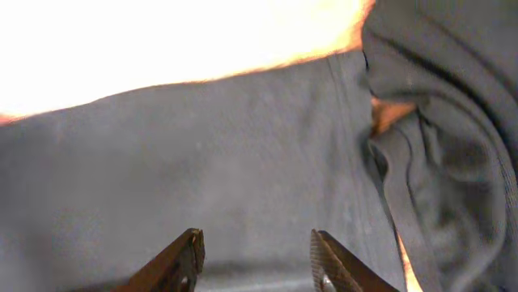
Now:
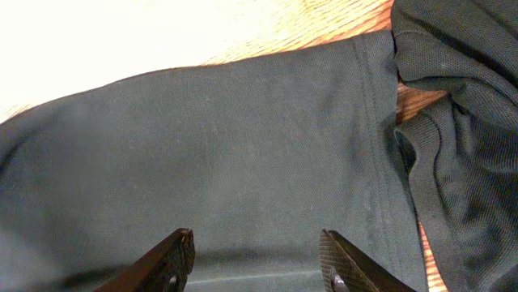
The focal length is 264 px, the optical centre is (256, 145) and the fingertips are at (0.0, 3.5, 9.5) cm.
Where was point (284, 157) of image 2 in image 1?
[268, 170]
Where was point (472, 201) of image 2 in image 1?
[442, 208]
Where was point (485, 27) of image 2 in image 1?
[445, 46]
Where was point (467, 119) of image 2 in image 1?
[434, 132]
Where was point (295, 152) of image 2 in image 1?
[279, 165]
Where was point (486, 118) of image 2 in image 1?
[450, 130]
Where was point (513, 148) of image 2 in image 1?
[475, 158]
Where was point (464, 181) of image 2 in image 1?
[434, 188]
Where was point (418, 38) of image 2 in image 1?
[387, 57]
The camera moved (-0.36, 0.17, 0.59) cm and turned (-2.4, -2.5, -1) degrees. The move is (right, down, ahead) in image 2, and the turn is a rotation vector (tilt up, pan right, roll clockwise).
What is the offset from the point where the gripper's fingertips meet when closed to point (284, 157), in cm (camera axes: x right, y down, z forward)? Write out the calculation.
Same point in image 1: (268, 170)
Lens distortion: small
Without the rotation = (268, 170) rotated by (2.4, 2.5, 1) degrees = (279, 159)
Parallax in x = 279 - 284 = -5 px, too small to triangulate
Estimated depth: about 17.8 cm
Right of the camera = (x - centre x) * depth / focal length = (284 - 256) * 17.8 / 264 = 1.9 cm
Down from the camera = (y - centre y) * depth / focal length = (157 - 145) * 17.8 / 264 = 0.8 cm
From the fingertips = (right, down, depth) - fingertips = (1.9, 0.8, 17.8) - (0.0, 3.5, 9.5) = (1.9, -2.7, 8.3) cm
Would the fingertips close on that exact spot? no
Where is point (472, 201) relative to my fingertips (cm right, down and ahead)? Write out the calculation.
Same point in image 1: (442, 208)
Lens distortion: small
Without the rotation = (442, 208) rotated by (2.4, 2.5, 1) degrees = (457, 202)
Parallax in x = 457 - 472 = -15 px
Pixels from centre = 457 - 256 = 201 px
Depth = (focal length * move right - pixels from centre * move ahead) / parallax = (264 * (-0.36) - 201 * 0.59) / (-15) = (-95.04 - 118.59) / (-15) = -213.63 / (-15) = 14.2 cm
Right of the camera: about 11.8 cm
Down from the camera: about 3.1 cm
From the fingertips = (right, down, depth) - fingertips = (11.8, 3.1, 14.2) - (0.0, 3.5, 9.5) = (11.8, -0.4, 4.7) cm
Would the fingertips close on that exact spot? no
